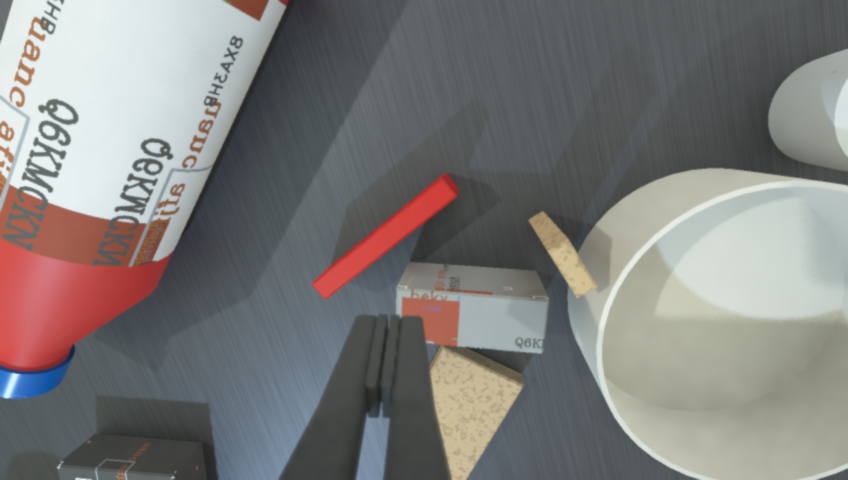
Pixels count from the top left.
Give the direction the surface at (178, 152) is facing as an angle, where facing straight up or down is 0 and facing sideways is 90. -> ~67 degrees.
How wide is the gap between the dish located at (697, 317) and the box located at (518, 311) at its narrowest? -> ~14 mm.
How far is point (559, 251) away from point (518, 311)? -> ~33 mm.
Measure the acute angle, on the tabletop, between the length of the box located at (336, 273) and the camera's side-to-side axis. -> ~39 degrees.
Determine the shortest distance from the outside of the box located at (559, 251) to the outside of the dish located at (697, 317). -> ~6 mm.
